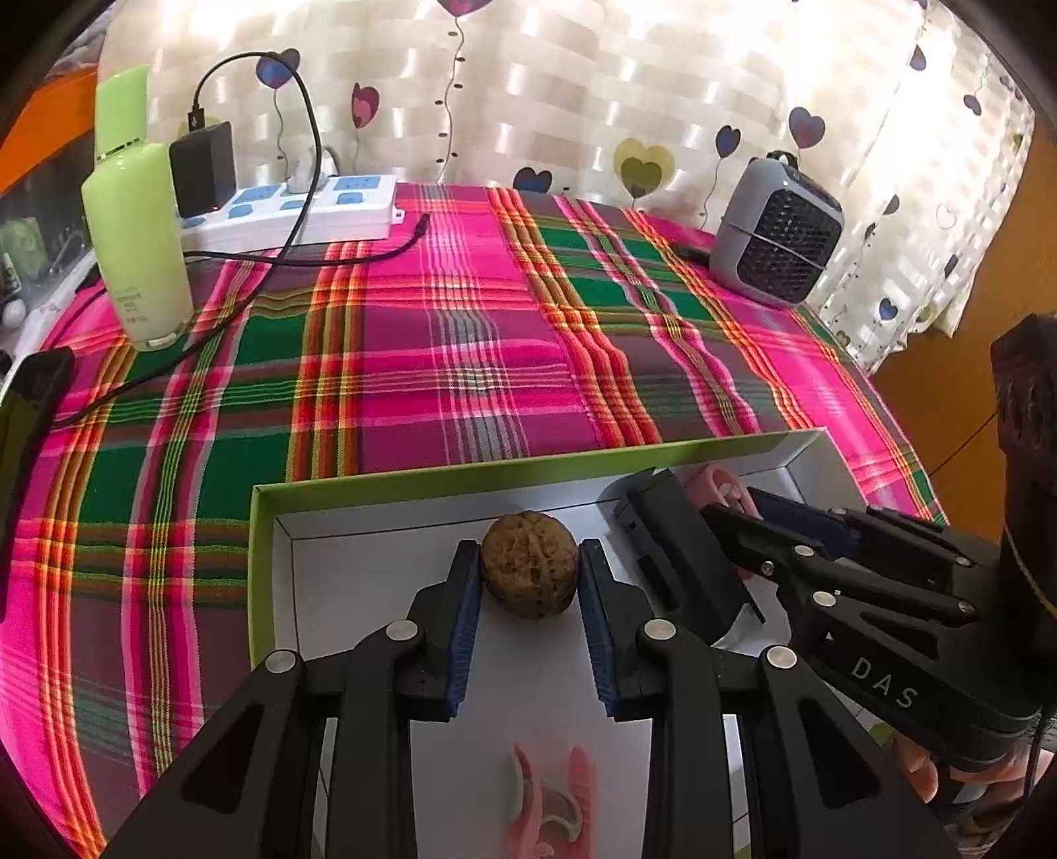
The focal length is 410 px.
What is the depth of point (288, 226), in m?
0.201
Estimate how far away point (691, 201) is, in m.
0.399
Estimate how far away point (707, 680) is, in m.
0.060
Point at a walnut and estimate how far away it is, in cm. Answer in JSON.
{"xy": [526, 550], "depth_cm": 10.8}
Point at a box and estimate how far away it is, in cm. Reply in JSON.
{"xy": [343, 553], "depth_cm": 12.0}
